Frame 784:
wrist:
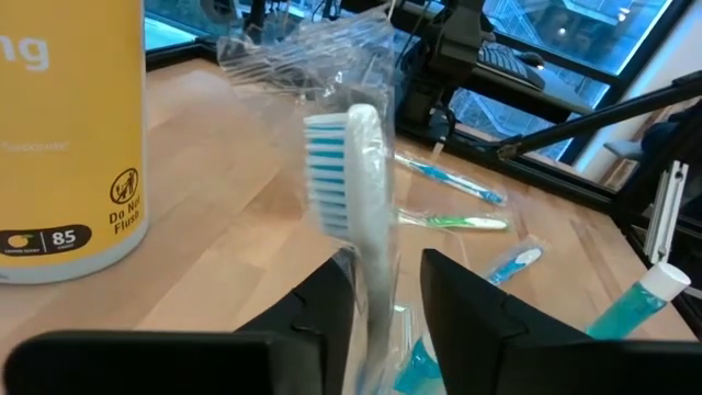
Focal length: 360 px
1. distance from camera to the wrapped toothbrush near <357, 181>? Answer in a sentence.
The wrapped toothbrush near <357, 181> lies at roughly 3.7 inches from the camera.
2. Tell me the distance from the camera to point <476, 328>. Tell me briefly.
In camera coordinates, point <476, 328> has a depth of 2.7 inches.
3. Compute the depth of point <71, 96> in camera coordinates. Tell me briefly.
Point <71, 96> has a depth from the camera of 6.3 inches.
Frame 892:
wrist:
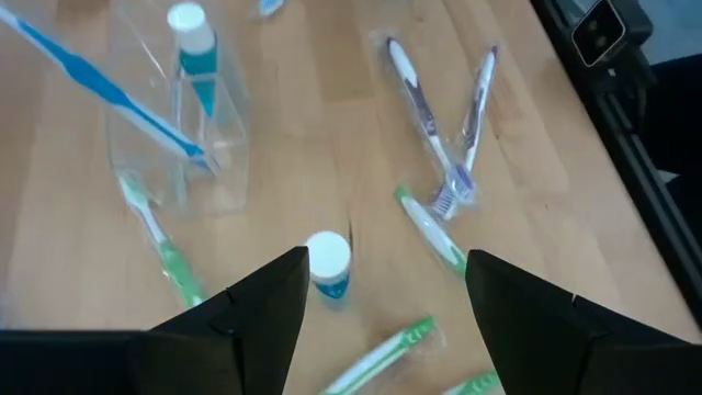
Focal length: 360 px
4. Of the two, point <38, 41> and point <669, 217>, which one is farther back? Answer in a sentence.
Of the two, point <38, 41> and point <669, 217>, the farther is point <669, 217>.
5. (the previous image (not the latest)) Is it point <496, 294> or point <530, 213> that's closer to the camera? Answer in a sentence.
The nearer to the camera, of point <496, 294> and point <530, 213>, is point <496, 294>.
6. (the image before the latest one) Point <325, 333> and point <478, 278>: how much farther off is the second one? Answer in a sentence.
The depth of point <478, 278> minus the depth of point <325, 333> comes out to 0.9 inches.
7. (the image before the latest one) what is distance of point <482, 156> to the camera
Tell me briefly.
From the lens, point <482, 156> is about 22.0 inches away.
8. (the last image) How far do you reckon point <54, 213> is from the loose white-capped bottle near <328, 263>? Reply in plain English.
Straight-line distance, point <54, 213> to the loose white-capped bottle near <328, 263>: 9.2 inches.
